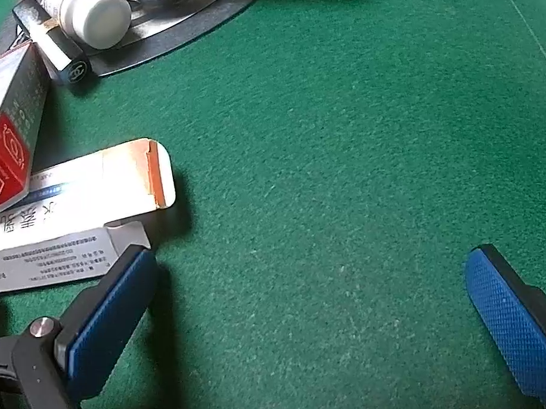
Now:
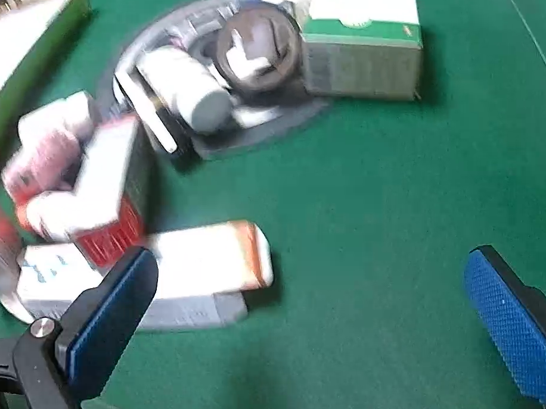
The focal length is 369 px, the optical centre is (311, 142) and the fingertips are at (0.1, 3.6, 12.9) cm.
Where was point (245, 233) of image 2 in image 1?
[144, 152]
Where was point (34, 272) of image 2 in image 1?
out of view
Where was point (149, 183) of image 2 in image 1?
[41, 111]
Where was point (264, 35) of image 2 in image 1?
out of view
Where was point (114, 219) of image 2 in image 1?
out of view
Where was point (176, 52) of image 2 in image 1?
out of view
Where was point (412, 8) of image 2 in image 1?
out of view
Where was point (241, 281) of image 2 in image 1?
[139, 209]
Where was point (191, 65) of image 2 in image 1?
out of view
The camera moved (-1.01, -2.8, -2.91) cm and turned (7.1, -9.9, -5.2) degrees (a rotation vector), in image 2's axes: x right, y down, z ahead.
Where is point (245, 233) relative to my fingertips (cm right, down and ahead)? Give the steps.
Match in image 1: (144, 152)
Lens distortion: too large to triangulate
Depth by eye: about 15.5 cm
Right of the camera: about -2.8 cm
Down from the camera: about 4.0 cm
From the fingertips = (right, down, depth) - fingertips = (-2.8, 4.0, 15.5) - (0.1, 3.6, 12.9) = (-2.9, 0.4, 2.6) cm
If I closed now, would that point be between the fingertips? no
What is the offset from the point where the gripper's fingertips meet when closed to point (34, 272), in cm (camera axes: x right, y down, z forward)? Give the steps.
Match in image 1: out of view, so can't triangulate
Depth by eye: about 14.1 cm
Right of the camera: about -14.3 cm
Down from the camera: about 6.8 cm
From the fingertips = (right, down, depth) - fingertips = (-14.3, 6.8, 14.1) - (0.1, 3.6, 12.9) = (-14.4, 3.2, 1.2) cm
If I closed now, would that point be between the fingertips? no
